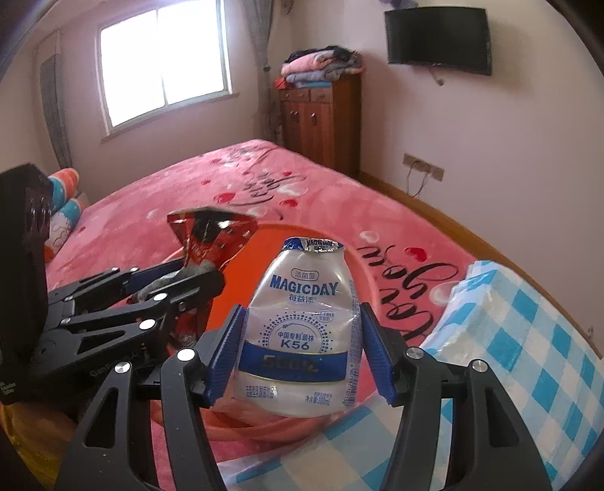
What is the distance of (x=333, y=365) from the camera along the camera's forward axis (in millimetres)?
94

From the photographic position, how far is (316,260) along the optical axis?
0.399 feet

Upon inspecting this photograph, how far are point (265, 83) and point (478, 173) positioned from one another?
2.22m

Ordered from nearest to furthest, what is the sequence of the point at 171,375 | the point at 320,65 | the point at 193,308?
1. the point at 171,375
2. the point at 193,308
3. the point at 320,65

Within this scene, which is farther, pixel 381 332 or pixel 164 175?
pixel 164 175

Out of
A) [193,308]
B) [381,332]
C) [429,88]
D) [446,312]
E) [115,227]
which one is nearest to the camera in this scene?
[381,332]

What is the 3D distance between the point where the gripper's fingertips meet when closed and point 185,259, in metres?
0.09

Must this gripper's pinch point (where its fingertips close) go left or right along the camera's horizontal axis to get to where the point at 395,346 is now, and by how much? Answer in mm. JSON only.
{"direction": "right", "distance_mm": 35}

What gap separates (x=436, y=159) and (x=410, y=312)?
4.295 ft

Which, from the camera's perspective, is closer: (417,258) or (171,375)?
(171,375)

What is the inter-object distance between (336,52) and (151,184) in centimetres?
152.7

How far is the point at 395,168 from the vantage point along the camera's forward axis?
5.378 ft

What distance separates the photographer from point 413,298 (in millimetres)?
427

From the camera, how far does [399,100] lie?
1.29 meters

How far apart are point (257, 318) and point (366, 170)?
205.4 centimetres

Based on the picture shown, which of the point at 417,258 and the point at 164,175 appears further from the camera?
the point at 164,175

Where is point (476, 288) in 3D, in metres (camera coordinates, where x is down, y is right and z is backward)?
(0.064, 0.292, -0.312)

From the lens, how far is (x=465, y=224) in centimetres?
126.2

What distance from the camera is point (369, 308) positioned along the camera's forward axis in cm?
11.0

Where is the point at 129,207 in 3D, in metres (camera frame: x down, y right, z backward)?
(-0.214, -0.860, -0.898)

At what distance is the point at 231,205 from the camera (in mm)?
756

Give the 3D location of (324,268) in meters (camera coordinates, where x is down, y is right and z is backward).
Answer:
(0.009, 0.011, -0.120)

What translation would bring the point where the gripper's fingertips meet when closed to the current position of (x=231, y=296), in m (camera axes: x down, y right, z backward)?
(0.020, -0.089, -0.141)

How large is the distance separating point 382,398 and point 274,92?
8.843 ft

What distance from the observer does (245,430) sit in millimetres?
93

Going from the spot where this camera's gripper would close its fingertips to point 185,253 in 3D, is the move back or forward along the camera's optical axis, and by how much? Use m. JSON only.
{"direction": "forward", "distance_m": 0.020}

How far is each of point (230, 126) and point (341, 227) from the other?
2.26m
